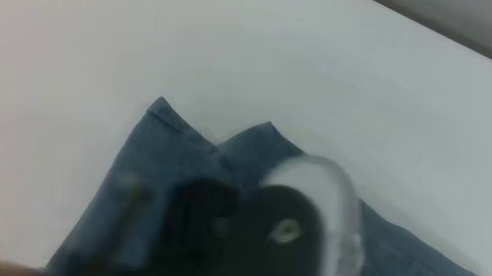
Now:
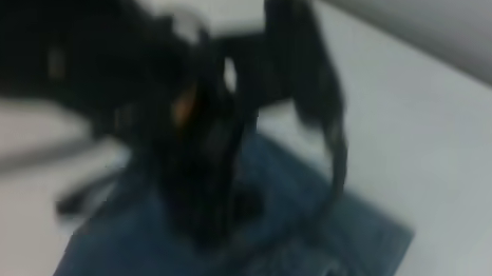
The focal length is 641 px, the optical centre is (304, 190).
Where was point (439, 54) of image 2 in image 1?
[442, 30]
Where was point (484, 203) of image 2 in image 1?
out of view
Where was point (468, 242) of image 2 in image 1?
out of view
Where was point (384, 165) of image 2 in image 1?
[372, 192]
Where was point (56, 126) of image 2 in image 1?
out of view
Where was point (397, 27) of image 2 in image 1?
out of view
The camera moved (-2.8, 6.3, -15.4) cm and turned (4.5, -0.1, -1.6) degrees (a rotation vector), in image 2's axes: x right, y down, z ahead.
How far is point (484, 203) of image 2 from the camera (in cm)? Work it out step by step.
Same point in image 1: out of view, so can't triangulate
Estimated depth ≈ 60.3 cm
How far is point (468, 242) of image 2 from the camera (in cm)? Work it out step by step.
Same point in image 1: out of view, so can't triangulate
Estimated depth ≈ 58.9 cm
